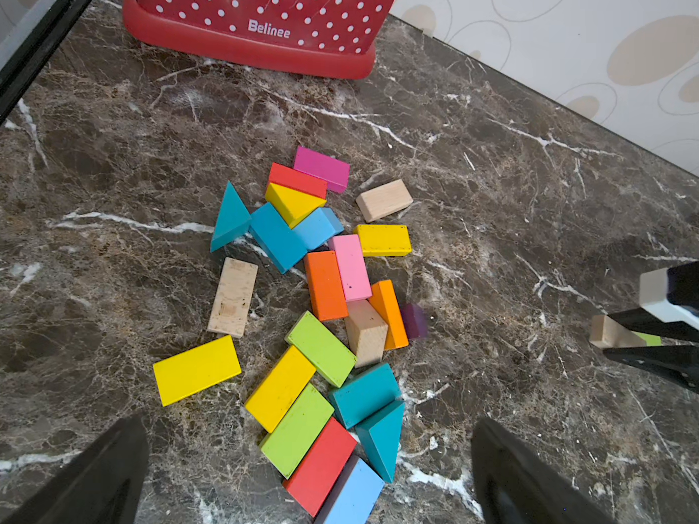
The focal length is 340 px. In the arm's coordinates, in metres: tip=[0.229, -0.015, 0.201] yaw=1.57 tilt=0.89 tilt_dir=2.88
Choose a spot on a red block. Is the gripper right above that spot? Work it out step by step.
Red block: pixel (310, 483)
Spot straight below the gripper: (232, 406)
Offset right in the image: about 0.062 m
Offset up in the image: about -0.051 m
Image right, in the arm's axes = (cos(yaw), sin(yaw)) = (cos(1.57), sin(1.57)) = (0.001, 1.000)
Image up, in the arm's axes = (-sin(yaw), cos(yaw)) = (-1.000, 0.001)
Move = offset right * image right + offset up * image up = 0.062 * (0.001, 1.000) + (-0.051) * (-1.000, 0.001) = (0.051, 0.062) m
New position = tip + move = (0.229, -0.015) + (0.051, 0.062) = (0.280, 0.047) m
Distance to move = sqrt(0.051^2 + 0.062^2) = 0.080 m
Lined up (within 0.02 m)? 0.080 >= 0.02, so no
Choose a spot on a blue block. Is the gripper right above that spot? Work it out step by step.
Blue block: pixel (370, 392)
Spot straight below the gripper: (232, 406)
Offset right in the image: about 0.117 m
Offset up in the image: about 0.010 m
Image right, in the arm's axes = (cos(yaw), sin(yaw)) = (cos(1.57), sin(1.57)) = (0.001, 1.000)
Image up, in the arm's axes = (-sin(yaw), cos(yaw)) = (-1.000, 0.001)
Move = offset right * image right + offset up * image up = 0.117 * (0.001, 1.000) + 0.010 * (-1.000, 0.001) = (-0.010, 0.117) m
New position = tip + move = (0.229, -0.015) + (-0.010, 0.117) = (0.219, 0.102) m
Distance to move = sqrt((-0.010)^2 + 0.117^2) = 0.117 m
Lined up (within 0.02 m)? 0.117 >= 0.02, so no
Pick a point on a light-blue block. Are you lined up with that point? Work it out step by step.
Light-blue block: pixel (350, 502)
Spot straight below the gripper: (232, 406)
Offset right in the image: about 0.094 m
Offset up in the image: about -0.065 m
Image right, in the arm's axes = (cos(yaw), sin(yaw)) = (cos(1.57), sin(1.57)) = (0.001, 1.000)
Image up, in the arm's axes = (-sin(yaw), cos(yaw)) = (-1.000, 0.001)
Move = offset right * image right + offset up * image up = 0.094 * (0.001, 1.000) + (-0.065) * (-1.000, 0.001) = (0.065, 0.094) m
New position = tip + move = (0.229, -0.015) + (0.065, 0.094) = (0.294, 0.079) m
Distance to move = sqrt(0.065^2 + 0.094^2) = 0.114 m
Lined up (within 0.02 m)? 0.114 >= 0.02, so no
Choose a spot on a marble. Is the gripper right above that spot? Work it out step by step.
Marble: pixel (53, 283)
Spot straight below the gripper: (232, 406)
Offset right in the image: about -0.143 m
Offset up in the image: about 0.085 m
Image right, in the arm's axes = (cos(yaw), sin(yaw)) = (cos(1.57), sin(1.57)) = (0.001, 1.000)
Image up, in the arm's axes = (-sin(yaw), cos(yaw)) = (-1.000, 0.001)
Move = offset right * image right + offset up * image up = -0.143 * (0.001, 1.000) + 0.085 * (-1.000, 0.001) = (-0.085, -0.143) m
New position = tip + move = (0.229, -0.015) + (-0.085, -0.143) = (0.144, -0.158) m
Distance to move = sqrt((-0.085)^2 + (-0.143)^2) = 0.166 m
Lined up (within 0.02 m)? 0.166 >= 0.02, so no
